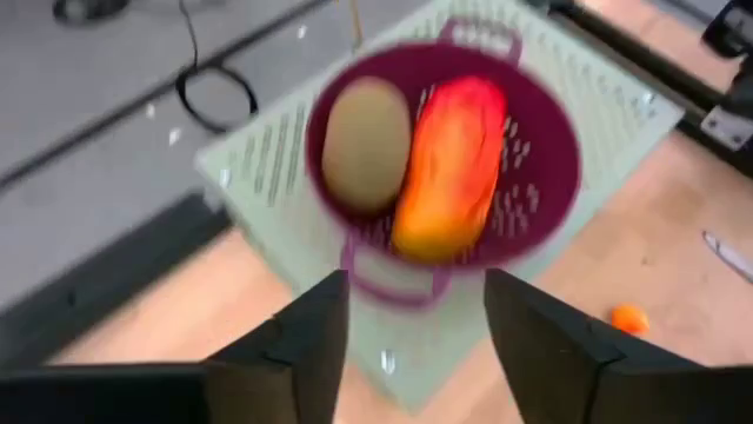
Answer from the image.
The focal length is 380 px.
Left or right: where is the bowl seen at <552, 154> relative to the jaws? Right, as far as I can tell.
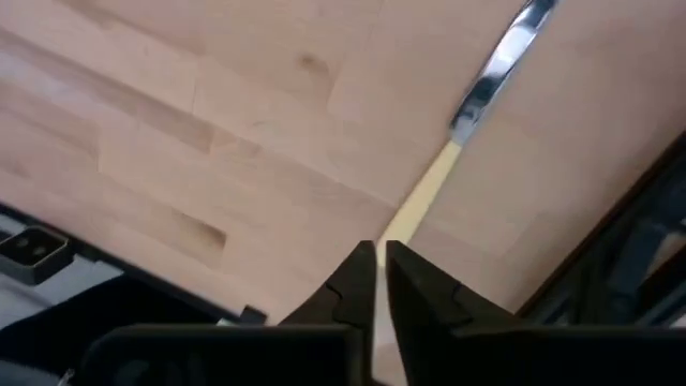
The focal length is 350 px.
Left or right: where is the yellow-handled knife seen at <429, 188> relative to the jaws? Right, as far as I can tell.
